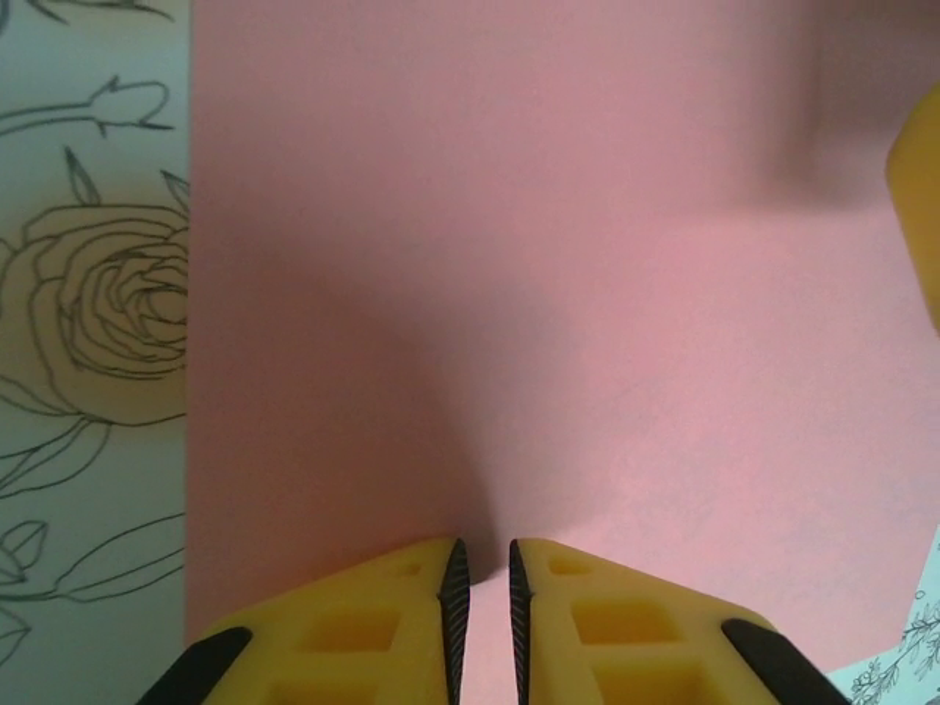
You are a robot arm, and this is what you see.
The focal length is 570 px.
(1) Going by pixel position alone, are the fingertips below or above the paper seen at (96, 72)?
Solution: In the shot, the fingertips are below the paper seen at (96, 72).
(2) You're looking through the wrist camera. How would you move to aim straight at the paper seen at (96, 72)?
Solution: You'd go 4.1 centimeters to the left and 7.2 centimeters up.
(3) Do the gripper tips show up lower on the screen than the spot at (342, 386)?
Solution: Yes.
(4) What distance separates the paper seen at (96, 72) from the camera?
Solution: Roughly 5.9 centimeters from the viewpoint.
